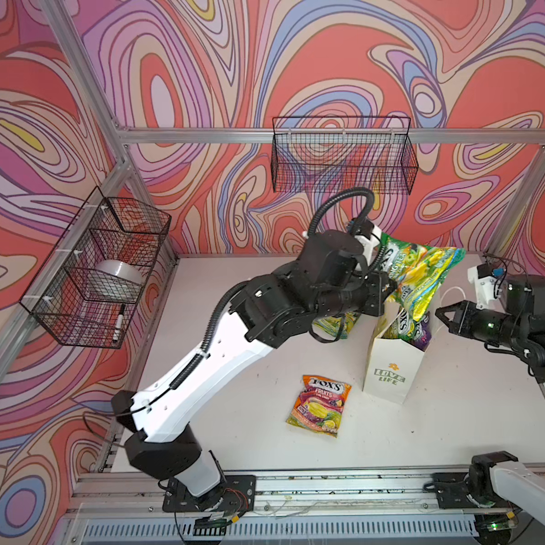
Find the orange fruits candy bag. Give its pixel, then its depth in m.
(319, 403), 0.848 m
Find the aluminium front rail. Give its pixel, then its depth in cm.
(91, 494), 75.6 cm
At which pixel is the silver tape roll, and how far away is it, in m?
(122, 269), 0.750 m
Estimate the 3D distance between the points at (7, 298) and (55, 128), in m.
0.385
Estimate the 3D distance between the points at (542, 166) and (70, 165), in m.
1.252
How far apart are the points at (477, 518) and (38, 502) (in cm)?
90.1
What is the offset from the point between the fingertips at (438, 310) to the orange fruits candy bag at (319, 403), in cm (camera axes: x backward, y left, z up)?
-13.4, 25.3, -24.4
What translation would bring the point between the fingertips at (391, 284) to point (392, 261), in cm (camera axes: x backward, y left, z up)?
2.0, 0.3, 4.0
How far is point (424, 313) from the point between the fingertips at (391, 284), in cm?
9.0
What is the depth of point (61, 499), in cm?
70.7
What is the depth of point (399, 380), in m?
0.797
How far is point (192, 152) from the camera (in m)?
0.977
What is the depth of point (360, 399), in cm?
89.2
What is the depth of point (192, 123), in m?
0.917
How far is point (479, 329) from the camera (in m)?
0.600
